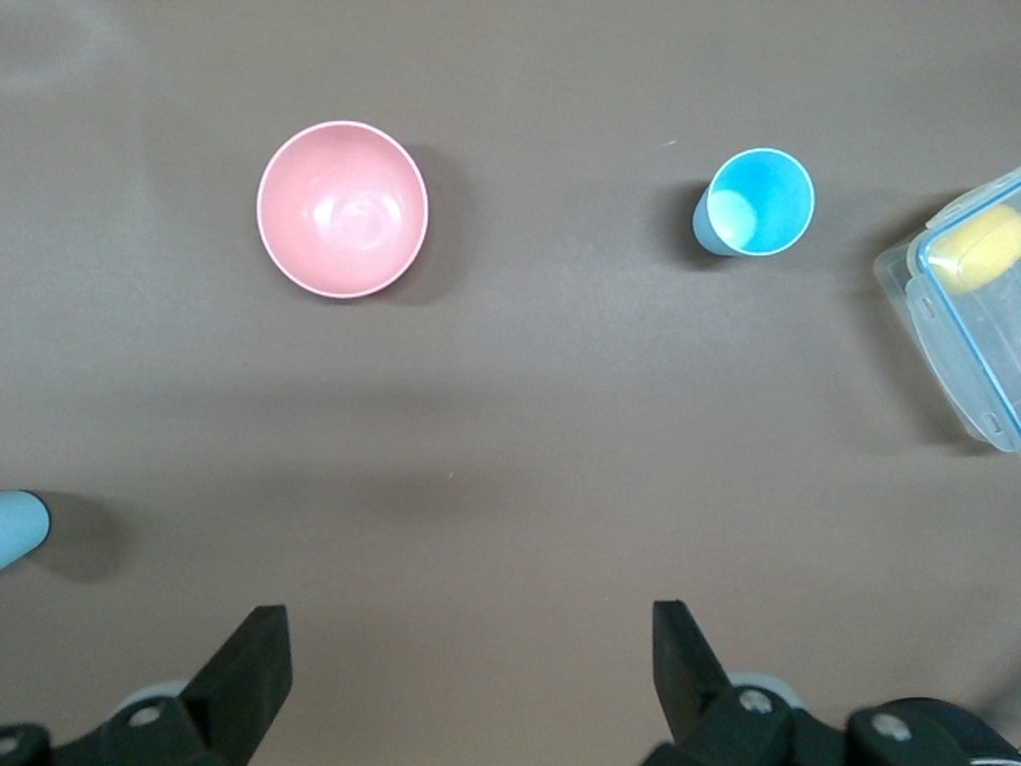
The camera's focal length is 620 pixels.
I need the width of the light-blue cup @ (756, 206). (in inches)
3.2
